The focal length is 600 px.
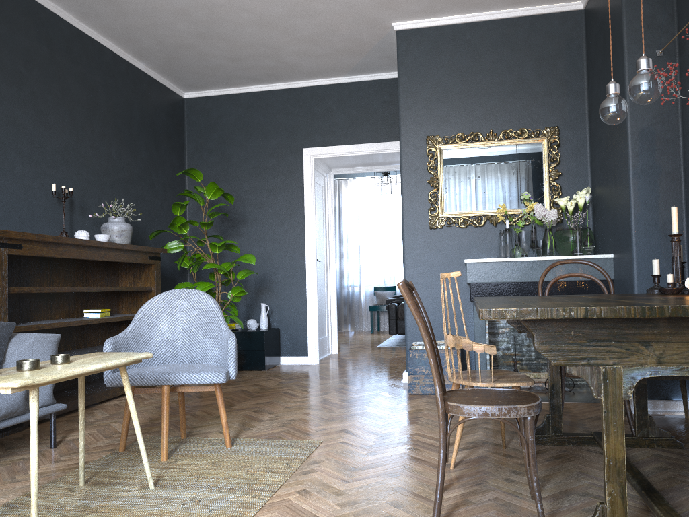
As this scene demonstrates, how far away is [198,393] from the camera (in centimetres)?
464

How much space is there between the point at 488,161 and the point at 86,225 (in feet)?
10.8

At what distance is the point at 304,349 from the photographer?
6.30 meters

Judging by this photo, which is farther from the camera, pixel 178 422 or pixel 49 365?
pixel 178 422

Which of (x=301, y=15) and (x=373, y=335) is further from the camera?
(x=373, y=335)

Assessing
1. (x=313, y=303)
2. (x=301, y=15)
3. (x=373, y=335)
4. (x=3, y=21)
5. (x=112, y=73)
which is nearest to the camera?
(x=3, y=21)

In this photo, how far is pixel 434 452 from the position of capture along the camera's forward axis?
284 centimetres

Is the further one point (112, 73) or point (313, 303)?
point (313, 303)

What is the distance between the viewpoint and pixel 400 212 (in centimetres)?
1073

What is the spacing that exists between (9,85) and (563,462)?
13.6 feet

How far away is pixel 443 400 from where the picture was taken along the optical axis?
6.54ft

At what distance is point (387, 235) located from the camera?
10.7 meters

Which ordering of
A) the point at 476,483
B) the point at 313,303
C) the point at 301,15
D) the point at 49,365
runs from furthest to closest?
the point at 313,303 > the point at 301,15 > the point at 476,483 > the point at 49,365

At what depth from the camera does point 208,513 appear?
2.12 meters

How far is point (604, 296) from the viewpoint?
2.61 meters

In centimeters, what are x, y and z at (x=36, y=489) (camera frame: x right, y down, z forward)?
(-93, 67, 180)

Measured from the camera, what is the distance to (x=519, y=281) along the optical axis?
4.19 m

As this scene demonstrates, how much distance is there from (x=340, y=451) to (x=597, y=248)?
277 centimetres

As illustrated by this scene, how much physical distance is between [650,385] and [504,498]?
1832mm

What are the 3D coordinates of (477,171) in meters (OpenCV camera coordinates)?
(1.08, -0.78, 4.84)

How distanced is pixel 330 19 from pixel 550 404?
3.55m

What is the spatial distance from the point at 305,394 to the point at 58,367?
260cm

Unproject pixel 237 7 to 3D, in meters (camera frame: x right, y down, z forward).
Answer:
(-0.83, -2.03, 4.65)
